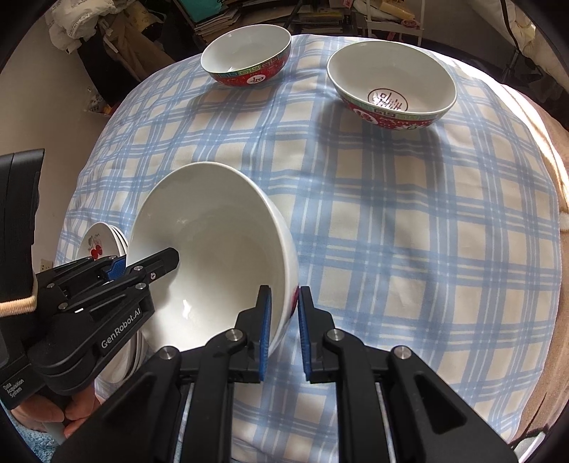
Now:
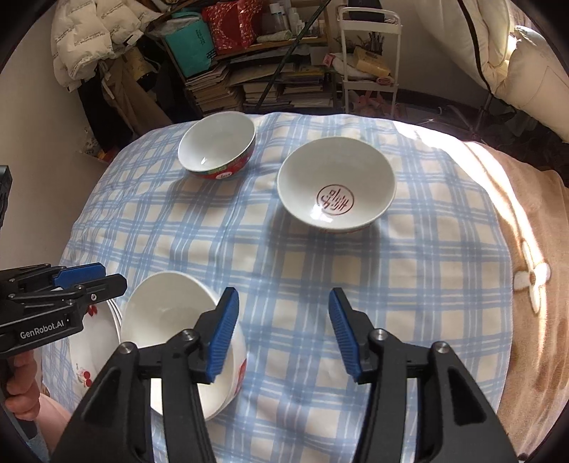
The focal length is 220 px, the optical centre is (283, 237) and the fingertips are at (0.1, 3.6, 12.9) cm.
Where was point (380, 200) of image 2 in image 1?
[440, 101]
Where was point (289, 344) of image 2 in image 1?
[351, 259]
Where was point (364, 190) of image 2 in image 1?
[419, 93]
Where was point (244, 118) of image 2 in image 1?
[276, 28]
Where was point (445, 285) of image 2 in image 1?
[507, 203]
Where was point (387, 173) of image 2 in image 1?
[444, 77]
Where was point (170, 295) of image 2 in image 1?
[194, 203]
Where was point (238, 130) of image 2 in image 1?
[269, 40]
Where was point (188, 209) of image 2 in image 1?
[213, 117]
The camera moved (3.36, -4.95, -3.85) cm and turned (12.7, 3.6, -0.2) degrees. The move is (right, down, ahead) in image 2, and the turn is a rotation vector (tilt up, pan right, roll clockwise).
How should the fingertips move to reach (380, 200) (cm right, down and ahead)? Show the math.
Match in image 1: (440, 101)
Lens distortion: too large to triangulate
Estimated depth ≈ 19.8 cm
Right of the camera ≈ 9.5 cm
Down from the camera ≈ -3.6 cm
From the fingertips = (right, down, depth) - fingertips = (9.5, -3.6, 19.8) - (0.1, 3.6, 12.9) = (9.4, -7.2, 6.9) cm
Between the fingers? no
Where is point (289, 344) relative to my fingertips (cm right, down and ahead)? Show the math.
Match in image 1: (351, 259)
Lens distortion: small
Corrected for the turn = (351, 259) rotated by (-12.7, -3.6, 0.2) degrees = (339, 310)
Disparity in x = 339 - 289 = 50 px
Pixels from centre = 339 - 283 = 56 px
Depth = (focal length × move right - pixels from centre × move ahead) / disparity = (220 × 3.36 - 56 × (-3.85)) / 50 = (739.2 - (-215.6)) / 50 = 954.8 / 50 = 19.1 cm
Right of the camera ≈ 0.6 cm
Down from the camera ≈ 10.2 cm
From the fingertips = (right, down, depth) - fingertips = (0.6, 10.2, 19.1) - (0.1, 3.6, 12.9) = (0.5, 6.6, 6.2) cm
Between the fingers? no
